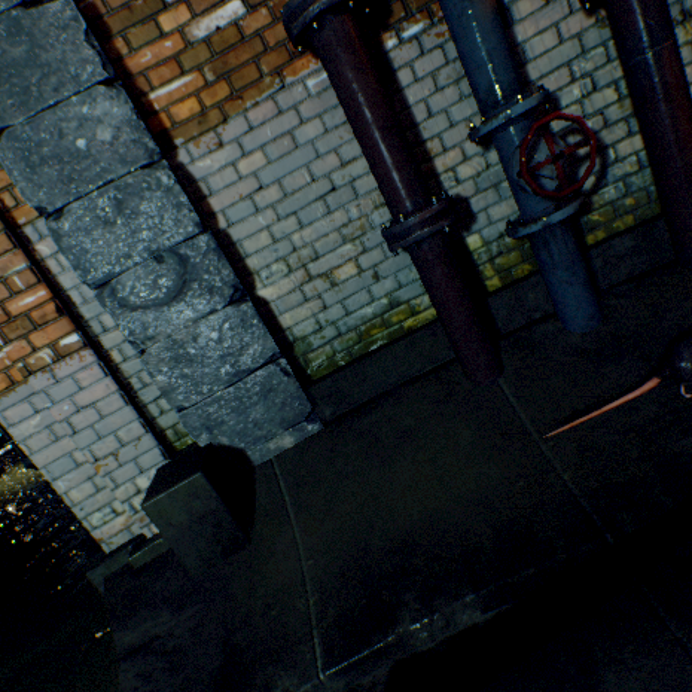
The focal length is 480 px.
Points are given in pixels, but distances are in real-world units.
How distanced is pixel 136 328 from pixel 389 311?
4.55 feet

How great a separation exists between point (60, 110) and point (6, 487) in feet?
39.5

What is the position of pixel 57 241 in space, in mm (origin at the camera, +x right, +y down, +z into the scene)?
(-1405, -496, 2440)

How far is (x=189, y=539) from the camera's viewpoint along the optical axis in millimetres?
2318

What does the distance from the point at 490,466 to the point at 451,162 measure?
1.63 m

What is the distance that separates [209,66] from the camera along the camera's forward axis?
2.57 metres

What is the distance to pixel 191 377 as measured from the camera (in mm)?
2623

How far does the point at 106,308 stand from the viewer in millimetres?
2519

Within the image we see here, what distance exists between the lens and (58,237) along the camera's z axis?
8.00ft

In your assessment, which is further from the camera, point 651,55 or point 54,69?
point 54,69

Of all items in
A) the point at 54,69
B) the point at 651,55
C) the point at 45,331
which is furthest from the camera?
the point at 45,331

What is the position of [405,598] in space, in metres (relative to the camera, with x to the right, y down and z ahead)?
(0.23, 0.95, 1.71)

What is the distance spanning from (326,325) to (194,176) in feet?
3.48

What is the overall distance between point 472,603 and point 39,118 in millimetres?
2798

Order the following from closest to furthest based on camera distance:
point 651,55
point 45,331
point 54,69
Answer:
point 651,55
point 54,69
point 45,331

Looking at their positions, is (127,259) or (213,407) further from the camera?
(213,407)

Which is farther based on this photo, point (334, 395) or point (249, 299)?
point (334, 395)

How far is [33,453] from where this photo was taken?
107 inches

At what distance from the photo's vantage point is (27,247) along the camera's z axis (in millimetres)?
2572

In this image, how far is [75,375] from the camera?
2594mm

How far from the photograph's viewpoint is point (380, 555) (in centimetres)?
198

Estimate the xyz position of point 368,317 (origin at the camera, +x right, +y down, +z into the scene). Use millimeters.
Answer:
(139, -156, 2853)

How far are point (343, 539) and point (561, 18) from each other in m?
2.72
